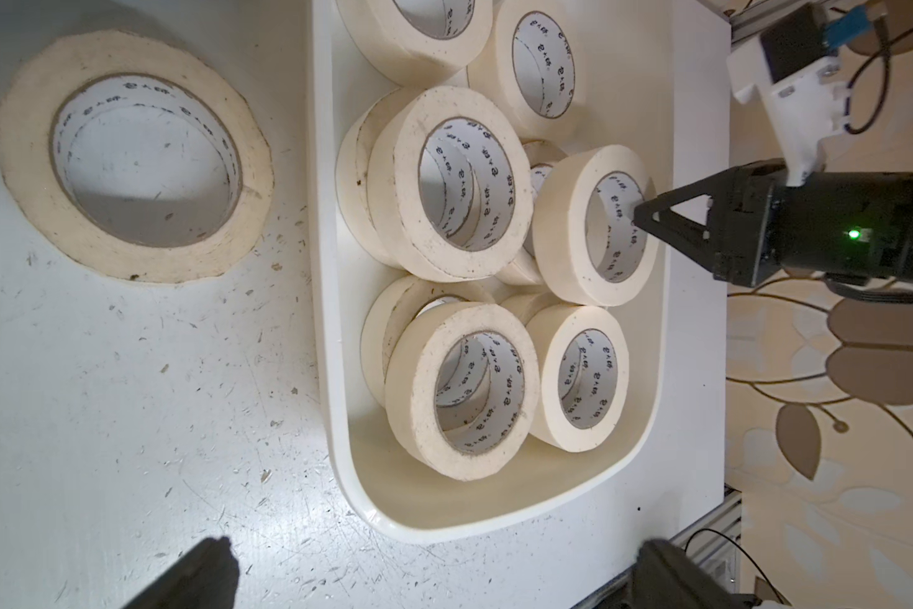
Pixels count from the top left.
After a quarter turn clockwise of the image, which of the outer roll near 576,334 or the art tape roll near 468,451 lies closer to the left edge?
=> the art tape roll
Rotating the picture 90 degrees counterclockwise, which would sit farther left, the outer roll near 576,334 or the art tape roll near 468,451?
=> the outer roll
